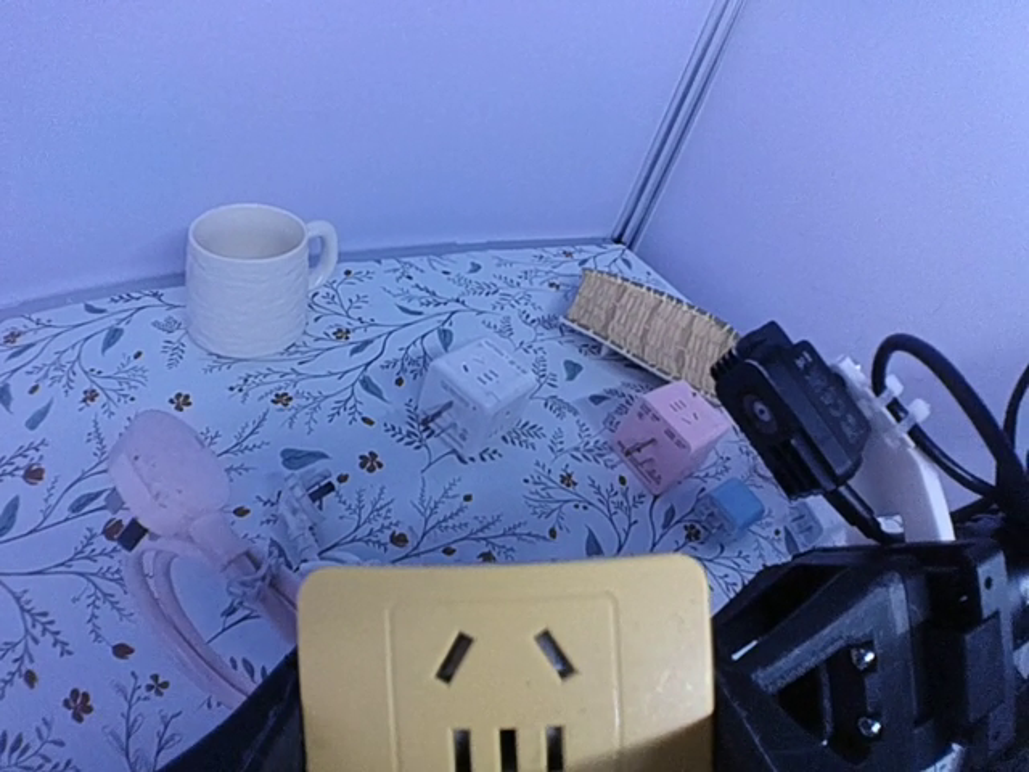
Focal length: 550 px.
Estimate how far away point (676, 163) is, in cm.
72.7
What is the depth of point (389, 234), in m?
0.572
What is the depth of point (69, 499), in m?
0.251
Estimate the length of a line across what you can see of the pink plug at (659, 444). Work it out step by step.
Actual span: about 7.9 cm
Opposite edges: (637, 472), (699, 395)
Span in the image = sqrt((699 - 637)^2 + (472 - 395)^2) = 99 px
